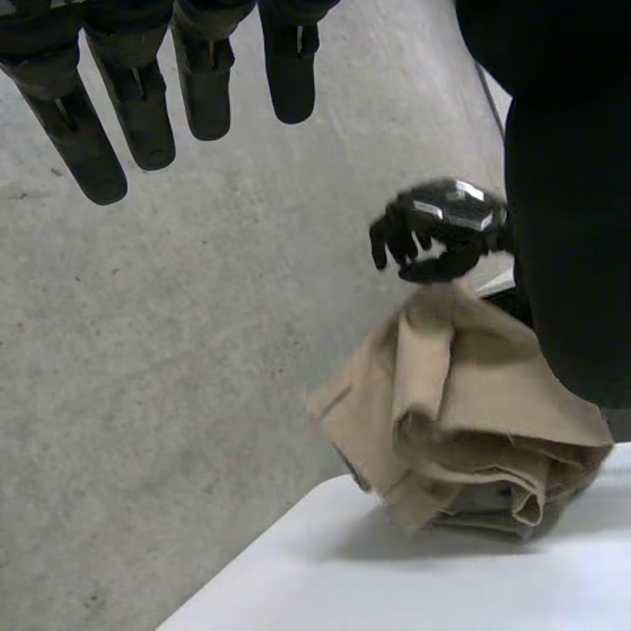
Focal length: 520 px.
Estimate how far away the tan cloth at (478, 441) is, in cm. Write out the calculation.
Actual span ≈ 24.1 cm
Opposite edges: (371, 334), (545, 508)
Span in pixels = sqrt((545 - 371)^2 + (508 - 334)^2) = 246 px
Depth = focal length * actual span / span in pixels = 520 * 24.1 / 246 = 50.9 cm
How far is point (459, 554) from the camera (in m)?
0.532
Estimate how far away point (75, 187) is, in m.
0.711
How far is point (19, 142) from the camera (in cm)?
66.6
